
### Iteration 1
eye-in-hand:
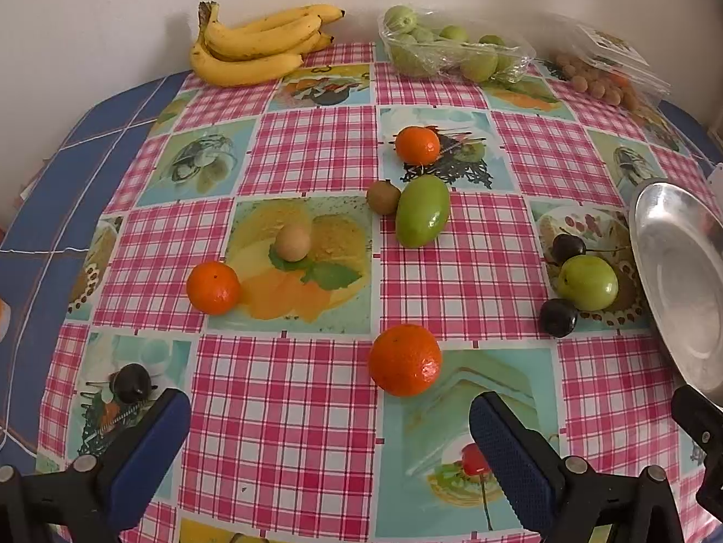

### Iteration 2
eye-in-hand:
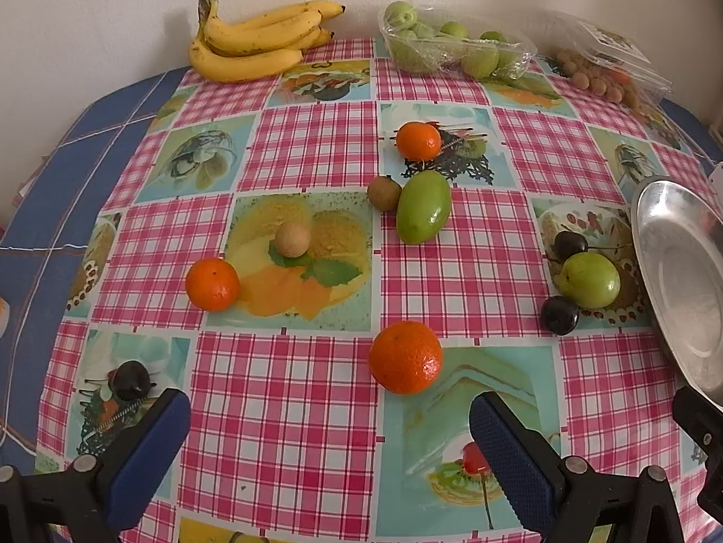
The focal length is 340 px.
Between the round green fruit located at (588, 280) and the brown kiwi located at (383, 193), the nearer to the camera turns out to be the round green fruit.
